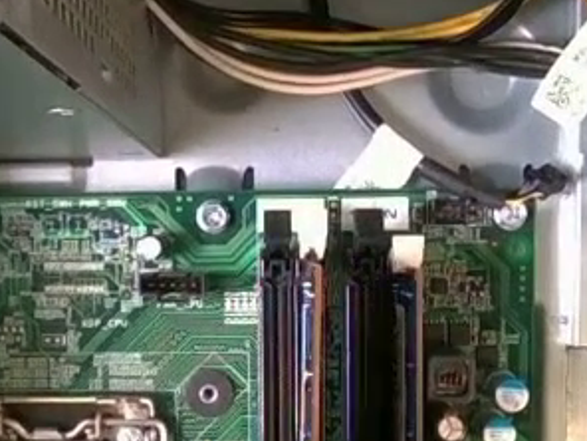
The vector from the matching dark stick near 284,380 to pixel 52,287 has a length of 6.3 cm.
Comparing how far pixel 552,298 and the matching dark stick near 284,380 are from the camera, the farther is pixel 552,298.
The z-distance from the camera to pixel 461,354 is 18.7 cm.
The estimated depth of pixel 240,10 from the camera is 18.5 cm.
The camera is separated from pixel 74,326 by 19.0 cm.
